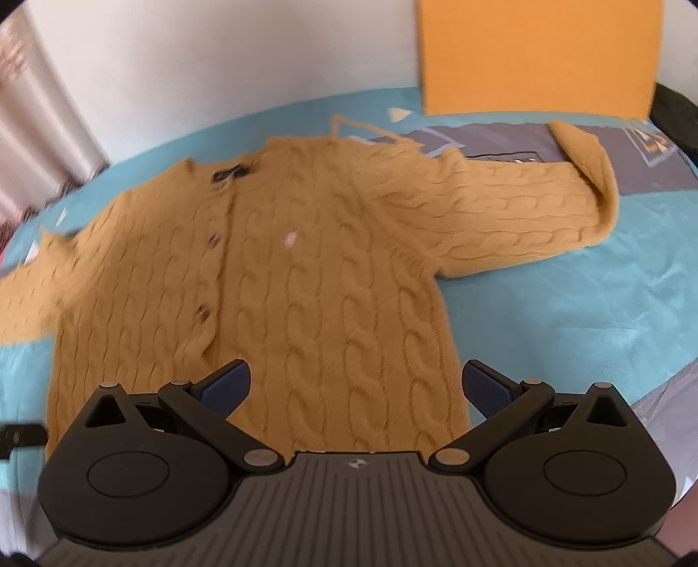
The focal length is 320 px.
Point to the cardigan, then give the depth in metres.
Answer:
[305,284], 0.304 metres

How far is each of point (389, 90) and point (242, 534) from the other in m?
0.544

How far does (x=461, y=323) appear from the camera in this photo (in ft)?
0.915

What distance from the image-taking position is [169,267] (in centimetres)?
33.6

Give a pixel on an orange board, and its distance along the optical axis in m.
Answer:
(536, 57), 0.339 m

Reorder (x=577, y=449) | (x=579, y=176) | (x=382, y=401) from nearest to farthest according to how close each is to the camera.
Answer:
(x=577, y=449) → (x=382, y=401) → (x=579, y=176)

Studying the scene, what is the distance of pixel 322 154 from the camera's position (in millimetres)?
375

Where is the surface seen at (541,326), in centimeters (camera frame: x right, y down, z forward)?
(17.5, 3.4, 27.2)

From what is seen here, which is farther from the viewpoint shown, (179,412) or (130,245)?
(130,245)

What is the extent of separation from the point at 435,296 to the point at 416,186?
13.5cm

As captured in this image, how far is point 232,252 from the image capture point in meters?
0.330

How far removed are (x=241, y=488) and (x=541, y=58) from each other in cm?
57.0

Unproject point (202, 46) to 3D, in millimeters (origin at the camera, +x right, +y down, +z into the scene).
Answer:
(-211, -331, 313)

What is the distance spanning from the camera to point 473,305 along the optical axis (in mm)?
286

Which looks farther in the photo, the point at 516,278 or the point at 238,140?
the point at 238,140

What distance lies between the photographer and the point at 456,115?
0.418 meters

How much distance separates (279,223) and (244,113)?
23.5 cm

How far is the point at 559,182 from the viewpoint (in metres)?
0.328

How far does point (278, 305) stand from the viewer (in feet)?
0.969
